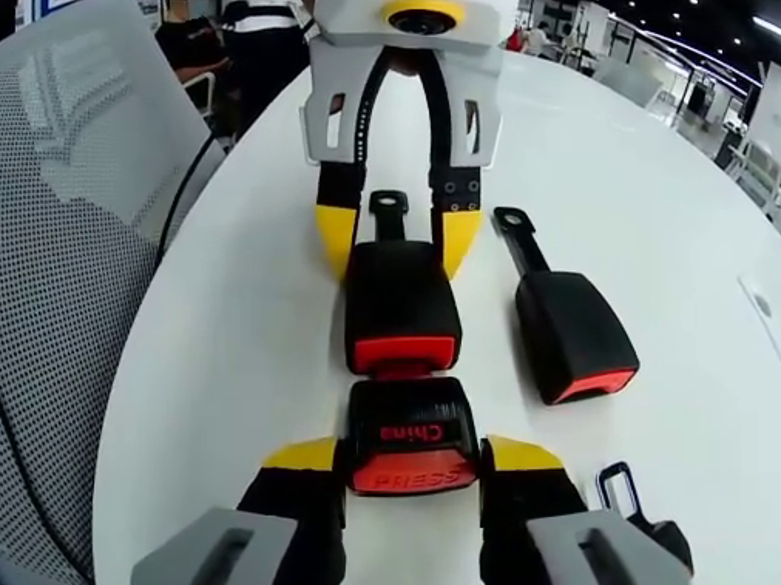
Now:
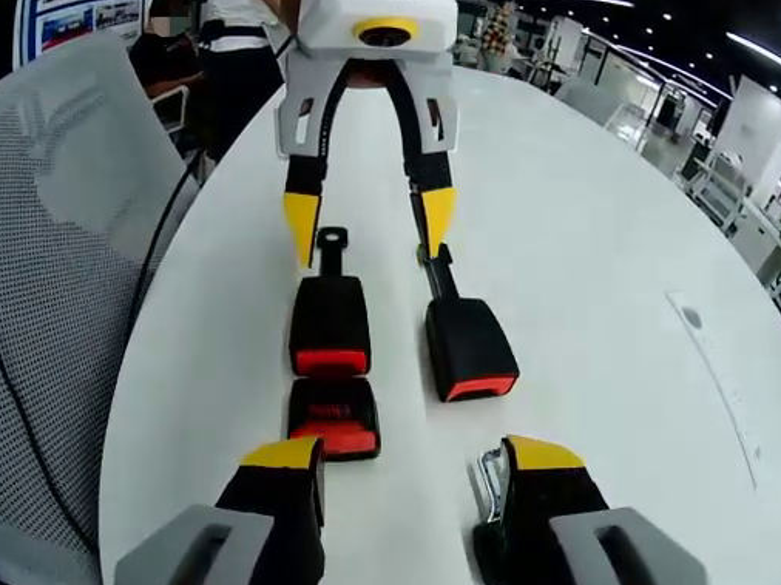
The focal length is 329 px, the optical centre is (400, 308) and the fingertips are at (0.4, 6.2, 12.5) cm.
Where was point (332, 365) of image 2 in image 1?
[405, 358]
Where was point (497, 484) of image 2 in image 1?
[624, 504]
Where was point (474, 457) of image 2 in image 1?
[589, 475]
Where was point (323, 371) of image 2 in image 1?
[391, 367]
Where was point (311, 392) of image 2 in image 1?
[380, 400]
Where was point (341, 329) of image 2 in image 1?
[415, 310]
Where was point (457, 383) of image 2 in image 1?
[574, 380]
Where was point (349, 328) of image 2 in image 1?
[426, 307]
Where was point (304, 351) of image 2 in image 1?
[366, 339]
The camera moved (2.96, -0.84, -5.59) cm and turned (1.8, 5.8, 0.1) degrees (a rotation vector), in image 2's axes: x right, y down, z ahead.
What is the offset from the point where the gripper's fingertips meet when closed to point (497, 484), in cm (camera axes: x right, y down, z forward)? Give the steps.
Same point in image 1: (624, 504)
Lens distortion: too large to triangulate
Depth: about 17.2 cm
Right of the camera: about 5.9 cm
Down from the camera: about 10.7 cm
From the fingertips = (right, down, depth) - fingertips = (5.9, 10.7, 17.2) - (0.4, 6.2, 12.5) = (5.5, 4.5, 4.7) cm
Between the fingers? no
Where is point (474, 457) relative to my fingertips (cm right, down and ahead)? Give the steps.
Same point in image 1: (589, 475)
Lens distortion: too large to triangulate
Depth: about 18.7 cm
Right of the camera: about 4.6 cm
Down from the camera: about 9.4 cm
From the fingertips = (right, down, depth) - fingertips = (4.6, 9.4, 18.7) - (0.4, 6.2, 12.5) = (4.2, 3.2, 6.2) cm
Between the fingers? no
